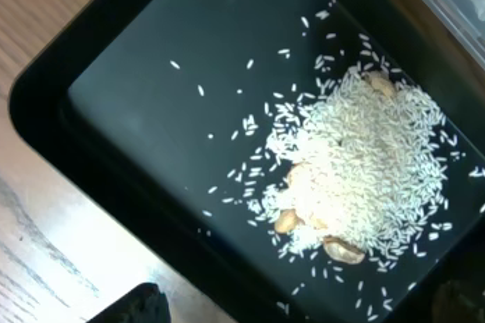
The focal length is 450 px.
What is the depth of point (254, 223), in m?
0.288
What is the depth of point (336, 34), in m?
0.282
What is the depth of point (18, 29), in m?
0.262
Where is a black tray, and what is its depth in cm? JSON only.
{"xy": [113, 116], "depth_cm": 27.0}
